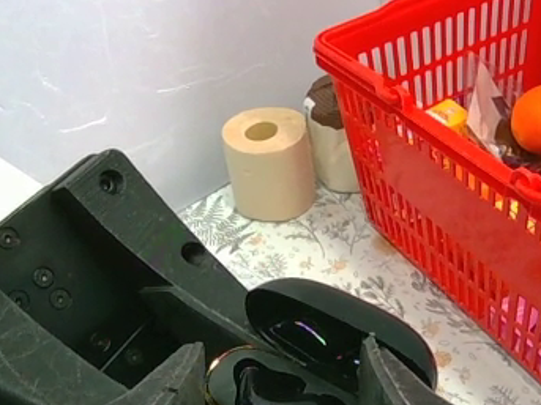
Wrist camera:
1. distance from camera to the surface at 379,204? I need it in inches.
27.1 in.
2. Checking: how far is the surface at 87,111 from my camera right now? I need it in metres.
0.768 m.
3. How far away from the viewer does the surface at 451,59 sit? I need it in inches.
28.0 in.
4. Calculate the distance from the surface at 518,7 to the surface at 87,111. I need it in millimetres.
514 mm.
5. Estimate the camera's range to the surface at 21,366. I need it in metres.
0.153 m.
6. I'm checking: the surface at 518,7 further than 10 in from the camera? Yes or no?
Yes.
